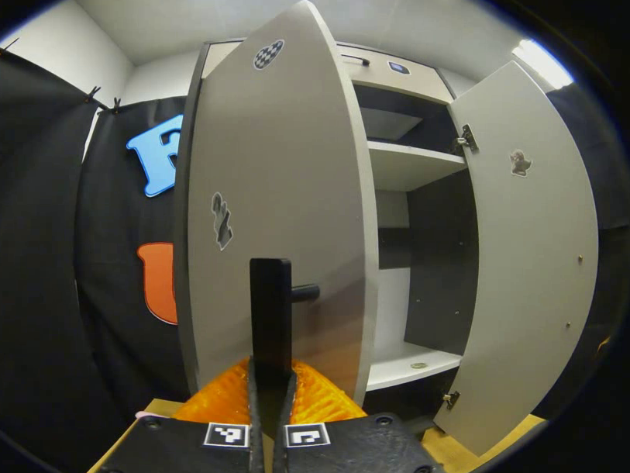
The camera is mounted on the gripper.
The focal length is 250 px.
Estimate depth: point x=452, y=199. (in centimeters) 47.2 centimeters
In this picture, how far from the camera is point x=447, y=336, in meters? 0.463 meters
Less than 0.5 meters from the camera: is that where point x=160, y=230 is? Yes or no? No
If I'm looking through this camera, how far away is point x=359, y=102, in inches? 17.3 inches
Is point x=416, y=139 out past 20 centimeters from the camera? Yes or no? Yes
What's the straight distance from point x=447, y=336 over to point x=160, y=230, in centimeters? 89.8 centimeters
